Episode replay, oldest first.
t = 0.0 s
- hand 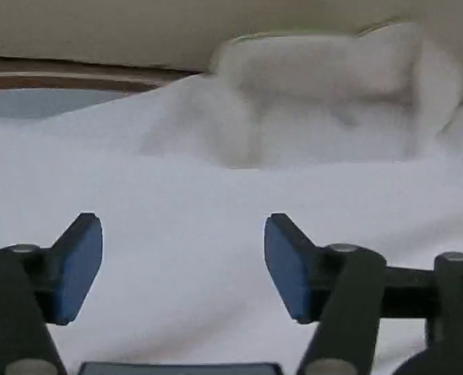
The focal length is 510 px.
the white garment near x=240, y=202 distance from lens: 323 mm.
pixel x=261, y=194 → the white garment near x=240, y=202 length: 16 mm.
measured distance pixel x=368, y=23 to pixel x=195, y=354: 323 mm.
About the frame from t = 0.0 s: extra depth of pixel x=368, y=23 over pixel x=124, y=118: 71 mm.
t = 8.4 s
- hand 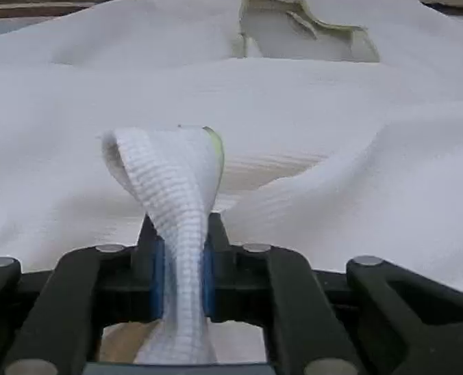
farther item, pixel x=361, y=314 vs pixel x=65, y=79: Pixel x=65, y=79.
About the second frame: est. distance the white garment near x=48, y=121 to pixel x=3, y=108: 30 mm.
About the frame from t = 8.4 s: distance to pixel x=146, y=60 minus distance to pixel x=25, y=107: 69 mm.
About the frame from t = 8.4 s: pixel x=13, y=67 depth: 291 mm.
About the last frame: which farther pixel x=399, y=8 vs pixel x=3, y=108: Pixel x=399, y=8.
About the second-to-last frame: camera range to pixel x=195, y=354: 231 mm.
